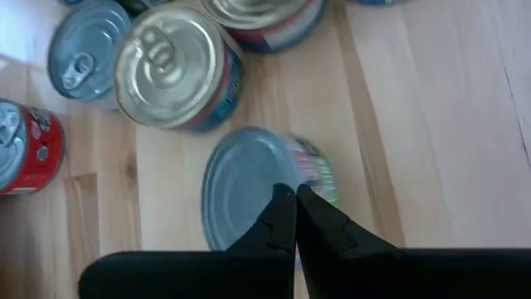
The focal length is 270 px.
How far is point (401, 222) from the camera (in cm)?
16.7
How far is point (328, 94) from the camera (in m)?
0.188
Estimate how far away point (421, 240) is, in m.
0.163
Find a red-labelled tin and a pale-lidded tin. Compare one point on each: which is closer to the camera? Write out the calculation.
Red-labelled tin: at (31, 138), depth ≈ 22.4 cm
Pale-lidded tin: at (177, 69), depth ≈ 17.8 cm
Comparison: 17.8 < 22.4
Closer to the camera: pale-lidded tin
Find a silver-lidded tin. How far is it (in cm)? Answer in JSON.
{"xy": [93, 28], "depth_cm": 21.6}
